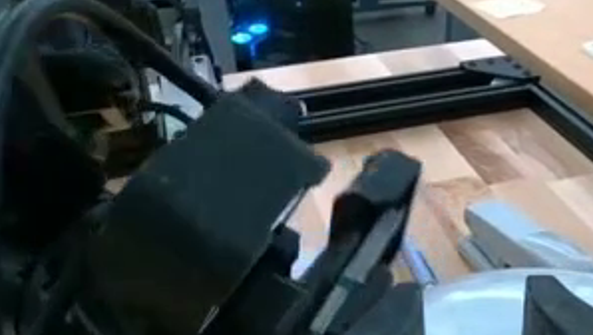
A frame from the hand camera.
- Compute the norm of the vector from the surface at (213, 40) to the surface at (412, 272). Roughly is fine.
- Somewhere around 168 cm.
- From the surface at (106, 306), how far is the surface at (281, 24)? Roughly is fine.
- roughly 215 cm
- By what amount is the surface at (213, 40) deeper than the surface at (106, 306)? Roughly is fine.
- Around 183 cm deeper.
